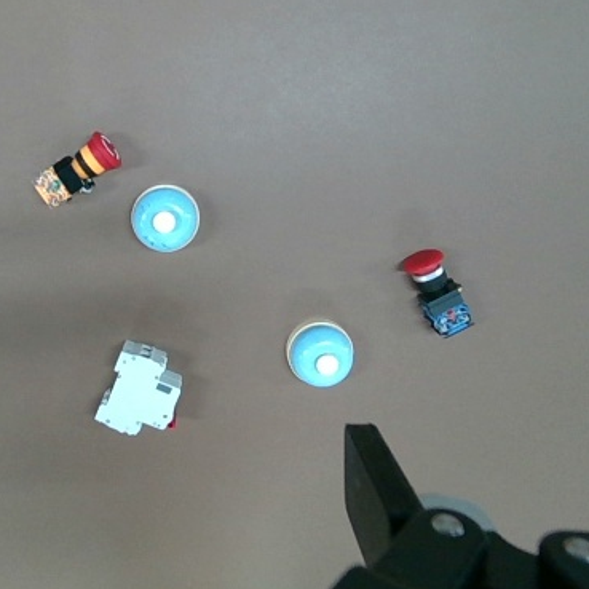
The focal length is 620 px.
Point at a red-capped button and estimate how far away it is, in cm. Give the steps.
Position in the image: (425, 262)
Edge pixels: (403, 262), (442, 262)
Apparent span = 442 − 403 = 39 px
Physical span ≈ 3.6 cm
Depth = focal length × physical span / apparent span = 620 × 3.6 / 39 = 57.2 cm
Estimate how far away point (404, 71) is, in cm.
56.9
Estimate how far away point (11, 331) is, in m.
0.61
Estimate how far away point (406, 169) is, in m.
0.58
